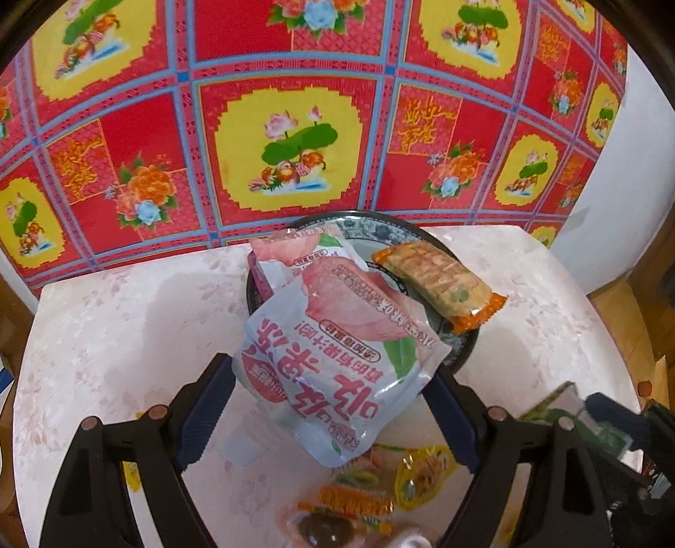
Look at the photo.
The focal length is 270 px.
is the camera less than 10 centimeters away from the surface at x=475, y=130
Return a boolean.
false
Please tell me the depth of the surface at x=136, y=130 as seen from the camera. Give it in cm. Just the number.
13.3
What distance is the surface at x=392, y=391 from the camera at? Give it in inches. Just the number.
3.5
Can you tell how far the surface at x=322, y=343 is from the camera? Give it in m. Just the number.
0.097
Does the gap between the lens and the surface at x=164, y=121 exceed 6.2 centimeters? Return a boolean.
true
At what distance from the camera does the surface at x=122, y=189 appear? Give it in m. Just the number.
0.161
